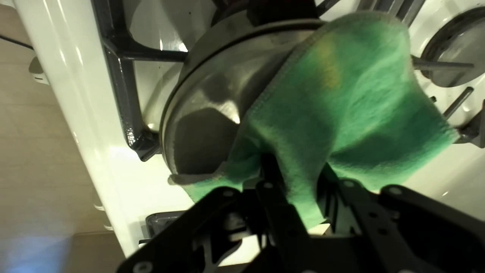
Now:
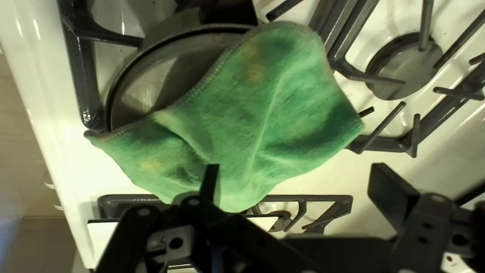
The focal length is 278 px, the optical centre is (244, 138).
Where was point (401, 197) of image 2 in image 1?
on the gripper
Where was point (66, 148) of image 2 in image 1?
[113, 171]
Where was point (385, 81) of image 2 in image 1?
[450, 67]
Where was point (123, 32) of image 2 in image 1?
[162, 48]
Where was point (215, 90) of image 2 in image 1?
[280, 99]
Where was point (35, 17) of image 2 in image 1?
[77, 43]
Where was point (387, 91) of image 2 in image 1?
[448, 77]
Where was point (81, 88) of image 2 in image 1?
[124, 110]
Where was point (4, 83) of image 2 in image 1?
[46, 110]
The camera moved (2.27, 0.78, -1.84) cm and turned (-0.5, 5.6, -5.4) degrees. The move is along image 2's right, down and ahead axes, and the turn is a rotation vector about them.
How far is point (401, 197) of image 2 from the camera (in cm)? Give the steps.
Match in image 1: it moves with the camera, so can't triangulate
Depth by eye ~ 12.9 cm
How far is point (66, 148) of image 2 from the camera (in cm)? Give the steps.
Match in image 1: (113, 171)
Lens distortion: small
With the camera's turn undone = (113, 171) rotated by (0.5, -5.6, 5.4) degrees = (76, 156)
Parallax in x = 76 - 66 = 10 px
Pixels from centre = 76 - 244 = -168 px
Depth = (focal length * move right - pixels from centre * move ahead) / parallax = (278 * 2.27 - (-168) * (-1.84)) / 10 = (631.06 - 309.12) / 10 = 321.94 / 10 = 32.2 cm
